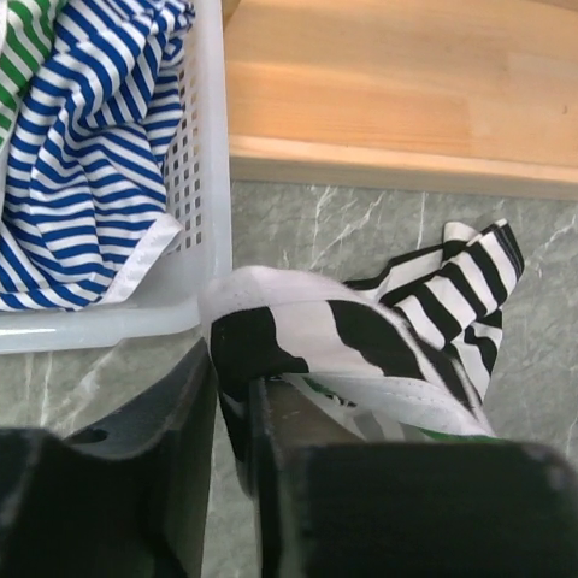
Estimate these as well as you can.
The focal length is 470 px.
The striped cloth near (87,225) should sit in the middle of the final image. Trimming is not allowed, only adding canvas: which side, right or left? left
Trimming one side off the image so that the striped cloth near (87,225) stays in, which side goes, the left or right? right
From which side should air be blown at the wooden tray near (429,95) to move it toward the photo's middle, right or left? right
